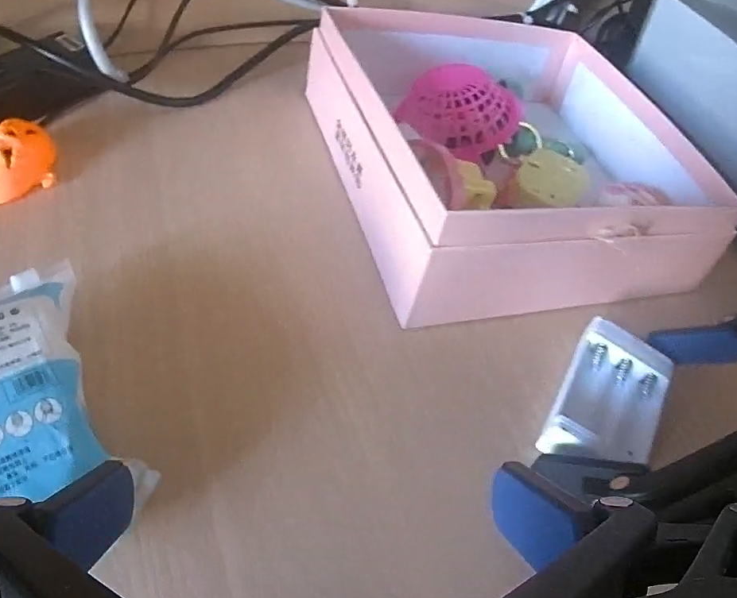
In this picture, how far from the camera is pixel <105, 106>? 34.0 centimetres
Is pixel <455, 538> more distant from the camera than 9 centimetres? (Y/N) Y
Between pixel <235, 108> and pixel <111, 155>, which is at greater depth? pixel <235, 108>
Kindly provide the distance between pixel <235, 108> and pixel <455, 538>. 28.3 centimetres
